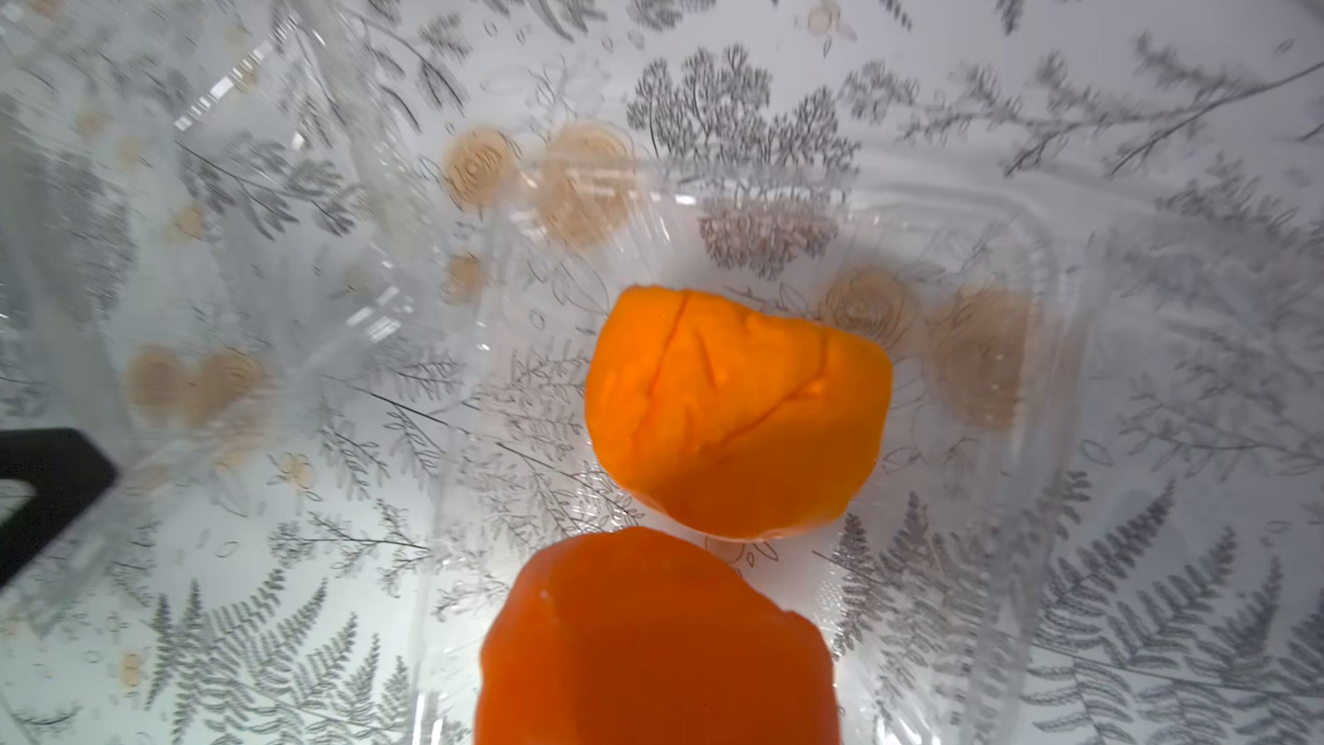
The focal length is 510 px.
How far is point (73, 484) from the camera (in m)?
0.12
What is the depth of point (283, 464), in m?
0.21
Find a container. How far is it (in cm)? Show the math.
Pixel: (928, 267)
Edge pixels: (449, 462), (1049, 545)
Size in the image = √((1049 − 449)² + (545 − 462)²) = 606 px
True size ≈ 19.8 cm
Depth = focal length × true size ÷ size in the image = 510 × 19.8 ÷ 606 = 16.7 cm
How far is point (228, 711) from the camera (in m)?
0.21
